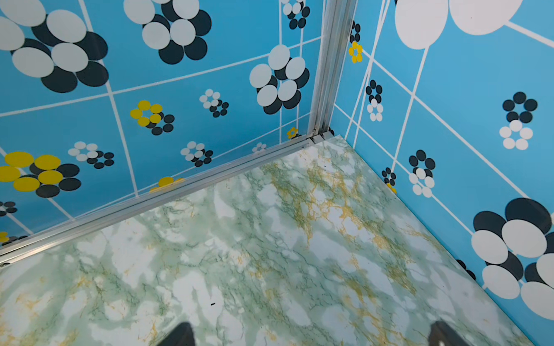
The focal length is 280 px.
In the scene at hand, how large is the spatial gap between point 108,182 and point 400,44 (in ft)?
1.86

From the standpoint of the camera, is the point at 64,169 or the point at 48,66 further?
the point at 64,169

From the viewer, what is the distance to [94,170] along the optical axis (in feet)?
1.69

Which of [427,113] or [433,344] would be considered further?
[427,113]

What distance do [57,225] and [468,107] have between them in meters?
0.71

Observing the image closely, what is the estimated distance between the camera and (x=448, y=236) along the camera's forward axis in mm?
478

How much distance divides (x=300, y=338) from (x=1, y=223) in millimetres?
499

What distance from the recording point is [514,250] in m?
0.38

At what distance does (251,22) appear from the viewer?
1.577ft

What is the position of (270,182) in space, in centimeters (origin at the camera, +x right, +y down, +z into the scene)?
(-0.8, 1.8, 55.5)

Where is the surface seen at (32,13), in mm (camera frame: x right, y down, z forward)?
(-266, -163, 338)

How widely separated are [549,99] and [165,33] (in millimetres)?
505

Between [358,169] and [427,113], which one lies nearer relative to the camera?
[427,113]

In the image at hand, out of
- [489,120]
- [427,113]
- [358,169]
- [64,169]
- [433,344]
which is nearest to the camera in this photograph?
[433,344]

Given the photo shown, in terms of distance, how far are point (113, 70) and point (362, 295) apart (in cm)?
48.7

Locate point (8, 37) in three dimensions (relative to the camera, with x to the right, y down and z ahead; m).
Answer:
(-0.295, -0.140, 0.344)

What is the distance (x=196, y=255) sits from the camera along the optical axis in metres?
0.46

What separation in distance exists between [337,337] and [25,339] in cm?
41.5

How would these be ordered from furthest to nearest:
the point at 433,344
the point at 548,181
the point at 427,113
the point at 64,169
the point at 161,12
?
the point at 64,169 → the point at 427,113 → the point at 161,12 → the point at 548,181 → the point at 433,344

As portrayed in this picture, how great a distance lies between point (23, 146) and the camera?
426 millimetres

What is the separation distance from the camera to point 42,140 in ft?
1.43

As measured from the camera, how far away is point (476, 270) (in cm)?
44.7

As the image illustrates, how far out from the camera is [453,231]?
0.47 meters
